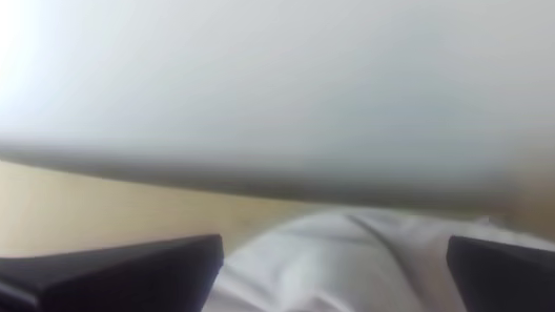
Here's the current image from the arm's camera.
Compute the depth of the surface at column 184, row 1 in camera coordinates.
391 millimeters
Say the depth of the surface at column 191, row 127.
529 millimeters
Give the depth of the surface at column 309, row 171 relative to the camera.
547 millimeters
